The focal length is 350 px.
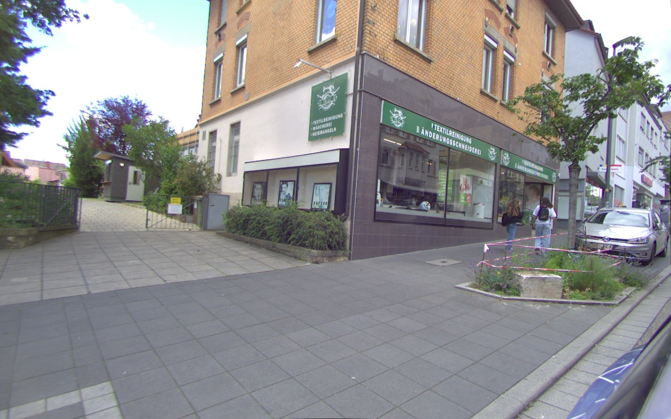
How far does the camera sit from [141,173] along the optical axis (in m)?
21.6

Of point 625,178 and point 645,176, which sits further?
point 645,176

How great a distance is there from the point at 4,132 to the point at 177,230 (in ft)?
40.3

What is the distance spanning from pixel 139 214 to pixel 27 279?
9308 mm

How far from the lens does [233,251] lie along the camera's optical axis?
8.31 metres

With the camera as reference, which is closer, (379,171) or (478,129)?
(379,171)

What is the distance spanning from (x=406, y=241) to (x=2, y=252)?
902cm

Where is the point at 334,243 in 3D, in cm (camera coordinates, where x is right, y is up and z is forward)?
(9, -83, 785)

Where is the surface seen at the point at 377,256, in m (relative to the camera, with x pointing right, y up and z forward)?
(1.14, -1.21, 8.49)

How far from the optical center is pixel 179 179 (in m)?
13.3

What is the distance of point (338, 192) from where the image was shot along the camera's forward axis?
26.5ft

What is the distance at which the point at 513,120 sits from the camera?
13.4 metres

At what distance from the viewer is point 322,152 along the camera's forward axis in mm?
8526

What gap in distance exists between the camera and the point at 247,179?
11.9 metres

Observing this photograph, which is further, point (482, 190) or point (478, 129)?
point (482, 190)

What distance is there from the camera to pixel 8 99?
10.0 metres

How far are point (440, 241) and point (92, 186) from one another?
4252 cm

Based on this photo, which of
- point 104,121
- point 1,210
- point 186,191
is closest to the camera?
point 1,210

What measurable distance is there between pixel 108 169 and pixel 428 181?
19.8 metres

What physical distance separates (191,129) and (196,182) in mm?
9785

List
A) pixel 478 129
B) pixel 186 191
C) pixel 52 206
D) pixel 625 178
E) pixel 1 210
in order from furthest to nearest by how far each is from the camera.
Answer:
1. pixel 625 178
2. pixel 186 191
3. pixel 478 129
4. pixel 52 206
5. pixel 1 210

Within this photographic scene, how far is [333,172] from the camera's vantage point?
8.72m

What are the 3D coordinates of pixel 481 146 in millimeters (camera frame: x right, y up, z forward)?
(5005, 1915, 11586)
